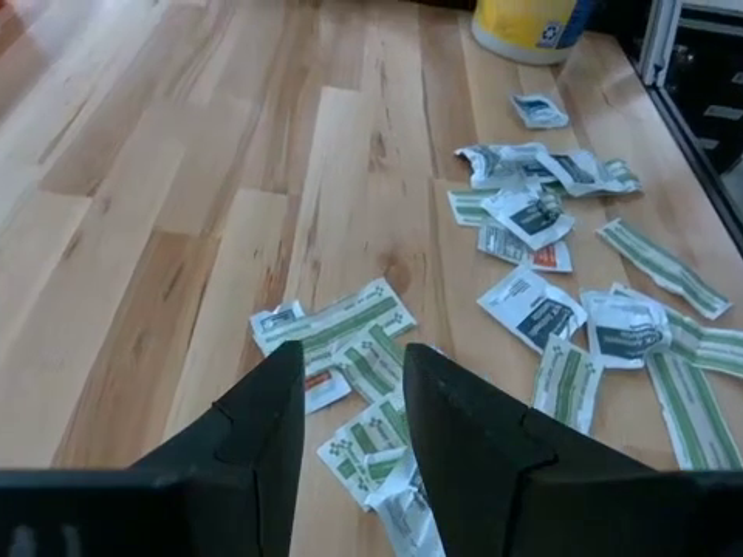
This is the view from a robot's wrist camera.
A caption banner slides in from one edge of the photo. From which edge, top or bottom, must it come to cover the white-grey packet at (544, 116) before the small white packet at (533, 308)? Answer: Top.
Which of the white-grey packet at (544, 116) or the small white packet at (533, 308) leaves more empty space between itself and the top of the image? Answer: The small white packet.
